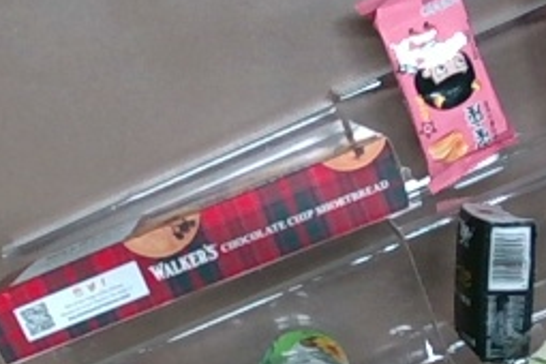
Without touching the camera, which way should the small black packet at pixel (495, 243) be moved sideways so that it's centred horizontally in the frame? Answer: left
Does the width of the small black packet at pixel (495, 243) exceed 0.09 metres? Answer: no
